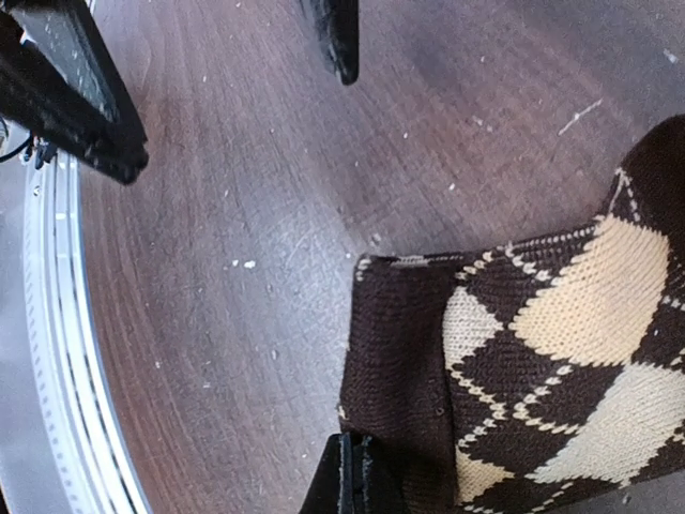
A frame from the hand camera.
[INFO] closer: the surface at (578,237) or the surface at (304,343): The surface at (578,237)
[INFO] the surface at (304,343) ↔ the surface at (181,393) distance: 6.7 cm
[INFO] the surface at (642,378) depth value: 6.2 cm
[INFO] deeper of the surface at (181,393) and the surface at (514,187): The surface at (181,393)
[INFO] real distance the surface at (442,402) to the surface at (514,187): 6.0 cm
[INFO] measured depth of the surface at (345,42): 6.6 cm
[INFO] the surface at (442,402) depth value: 8.7 cm
